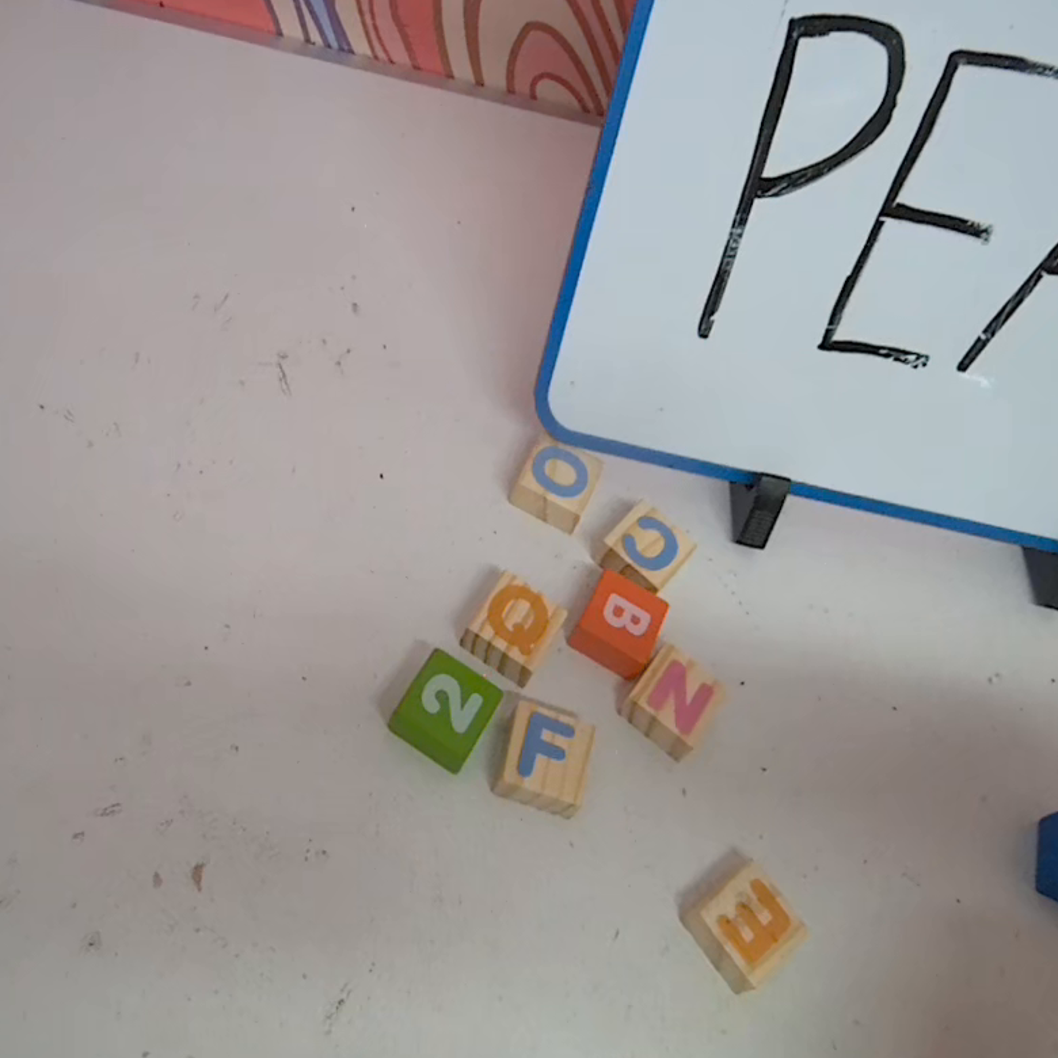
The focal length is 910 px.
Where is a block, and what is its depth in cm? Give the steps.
Location: (448, 706)
Edges: (419, 750), (472, 669)
Span in pixels = √((472 - 419)² + (750 - 669)²) = 97 px
Real span ≈ 3.3 cm
Depth = focal length × real span / span in pixels = 910 × 3.3 / 97 = 31.0 cm
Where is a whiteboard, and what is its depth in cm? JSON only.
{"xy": [1045, 113], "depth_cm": 31.8}
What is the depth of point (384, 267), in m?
0.43
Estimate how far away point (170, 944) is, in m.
0.28
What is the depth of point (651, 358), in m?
0.36
